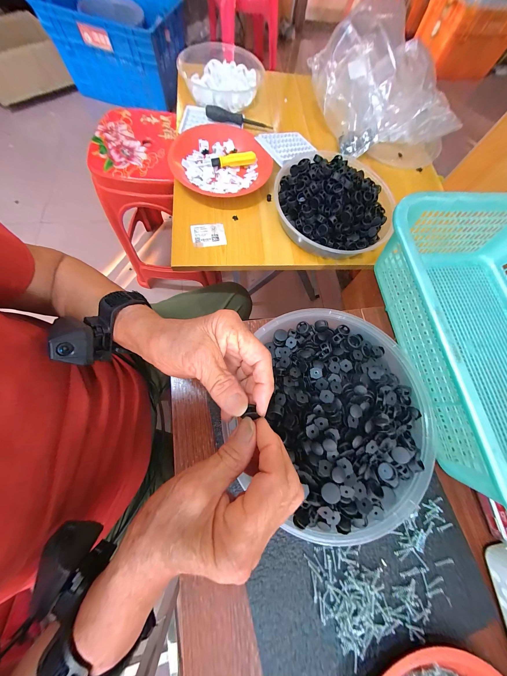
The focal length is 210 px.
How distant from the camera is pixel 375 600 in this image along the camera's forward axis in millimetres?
216

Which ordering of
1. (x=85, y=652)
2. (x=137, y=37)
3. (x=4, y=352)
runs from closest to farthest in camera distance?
1. (x=85, y=652)
2. (x=4, y=352)
3. (x=137, y=37)

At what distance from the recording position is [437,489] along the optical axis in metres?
0.26

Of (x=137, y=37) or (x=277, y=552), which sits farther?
(x=137, y=37)

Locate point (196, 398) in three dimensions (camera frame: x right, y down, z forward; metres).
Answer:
(-0.069, 0.075, 0.263)

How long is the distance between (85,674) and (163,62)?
190.7 centimetres

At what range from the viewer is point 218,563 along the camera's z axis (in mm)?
109

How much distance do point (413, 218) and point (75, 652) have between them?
530 mm

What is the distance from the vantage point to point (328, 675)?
201mm

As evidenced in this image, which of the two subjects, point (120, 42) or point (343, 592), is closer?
point (343, 592)

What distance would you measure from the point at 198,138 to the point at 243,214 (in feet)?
0.58

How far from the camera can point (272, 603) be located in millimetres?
211

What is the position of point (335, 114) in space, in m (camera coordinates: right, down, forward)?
(0.194, -0.531, 0.510)

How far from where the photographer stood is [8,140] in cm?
104.3

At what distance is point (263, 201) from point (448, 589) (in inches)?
23.70

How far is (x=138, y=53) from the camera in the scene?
92.8cm

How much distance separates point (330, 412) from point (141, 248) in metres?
1.04

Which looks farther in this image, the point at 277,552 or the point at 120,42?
the point at 120,42

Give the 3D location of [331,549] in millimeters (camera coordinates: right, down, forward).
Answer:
(83, 225, 228)

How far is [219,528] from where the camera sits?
118mm

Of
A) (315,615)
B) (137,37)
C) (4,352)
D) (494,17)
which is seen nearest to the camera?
(4,352)

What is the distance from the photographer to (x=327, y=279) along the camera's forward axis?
0.79 metres

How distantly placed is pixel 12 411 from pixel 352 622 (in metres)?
0.37
